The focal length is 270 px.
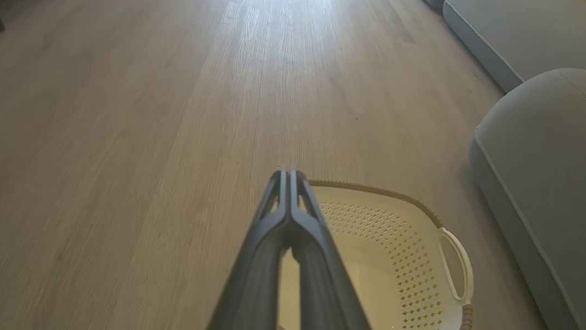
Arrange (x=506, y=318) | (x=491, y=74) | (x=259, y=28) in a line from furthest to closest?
(x=491, y=74), (x=259, y=28), (x=506, y=318)

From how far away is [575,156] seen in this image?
0.45 m

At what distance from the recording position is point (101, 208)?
0.51 m

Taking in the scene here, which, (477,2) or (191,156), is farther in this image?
(477,2)

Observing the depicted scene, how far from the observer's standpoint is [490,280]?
1.893 feet

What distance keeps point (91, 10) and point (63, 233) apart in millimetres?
826

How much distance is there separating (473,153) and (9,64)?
1248mm

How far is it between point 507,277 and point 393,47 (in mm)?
972

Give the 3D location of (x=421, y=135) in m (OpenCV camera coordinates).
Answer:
(0.401, -0.092, 0.826)

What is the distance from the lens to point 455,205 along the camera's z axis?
0.68m

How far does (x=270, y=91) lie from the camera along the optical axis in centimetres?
80.6

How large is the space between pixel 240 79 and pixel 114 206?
483 millimetres

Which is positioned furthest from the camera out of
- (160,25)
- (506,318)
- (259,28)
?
(259,28)

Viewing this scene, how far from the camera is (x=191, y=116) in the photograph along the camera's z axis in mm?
683

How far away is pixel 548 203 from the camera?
1.618 ft

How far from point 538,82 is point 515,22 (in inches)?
29.11

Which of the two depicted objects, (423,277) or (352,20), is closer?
(423,277)

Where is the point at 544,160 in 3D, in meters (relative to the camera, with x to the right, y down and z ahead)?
(0.492, -0.008, 0.505)

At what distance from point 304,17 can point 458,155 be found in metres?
0.86

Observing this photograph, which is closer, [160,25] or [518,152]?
[518,152]

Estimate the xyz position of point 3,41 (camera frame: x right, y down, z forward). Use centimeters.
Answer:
(-83.3, -35.1, 70.8)

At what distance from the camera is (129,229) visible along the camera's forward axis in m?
0.50

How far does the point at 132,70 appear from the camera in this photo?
29.17 inches
